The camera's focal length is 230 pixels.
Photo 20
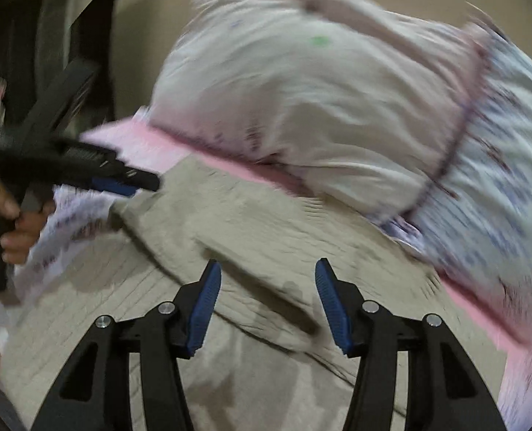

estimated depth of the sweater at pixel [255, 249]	0.204 meters
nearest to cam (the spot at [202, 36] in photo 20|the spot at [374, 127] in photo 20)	The spot at [374, 127] in photo 20
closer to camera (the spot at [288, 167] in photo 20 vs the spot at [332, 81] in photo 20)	The spot at [332, 81] in photo 20
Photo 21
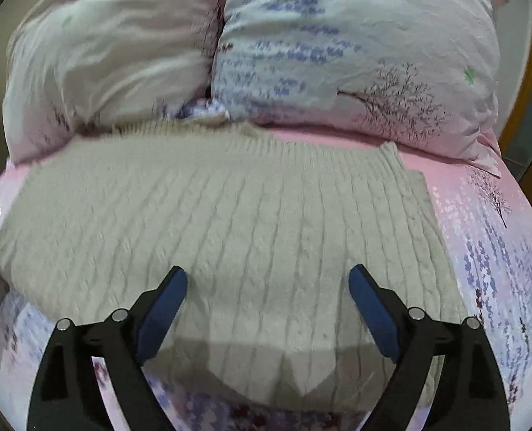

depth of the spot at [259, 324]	0.103 meters
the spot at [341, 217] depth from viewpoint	0.142 meters
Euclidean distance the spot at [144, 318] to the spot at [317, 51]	0.240 meters
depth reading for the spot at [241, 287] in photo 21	0.113 meters
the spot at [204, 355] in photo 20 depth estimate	0.124 meters
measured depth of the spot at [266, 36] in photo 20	0.216 meters
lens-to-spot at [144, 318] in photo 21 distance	0.069 meters
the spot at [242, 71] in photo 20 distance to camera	0.240 meters
